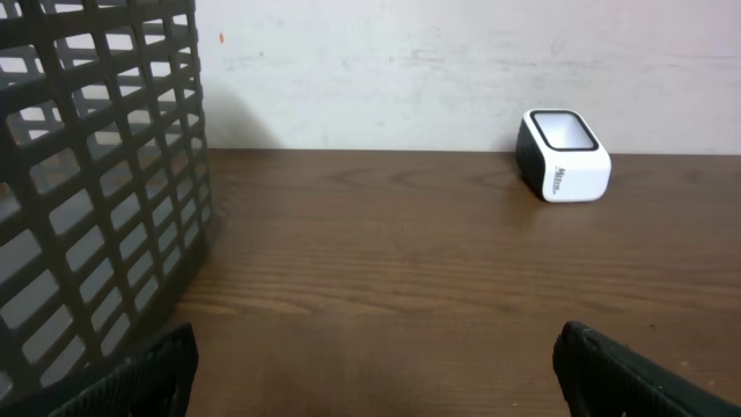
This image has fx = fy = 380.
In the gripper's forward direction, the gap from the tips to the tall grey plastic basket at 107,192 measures 139 millimetres.
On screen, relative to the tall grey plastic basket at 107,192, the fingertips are lower.
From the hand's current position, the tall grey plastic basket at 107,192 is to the left.
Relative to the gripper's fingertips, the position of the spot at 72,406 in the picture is lower.
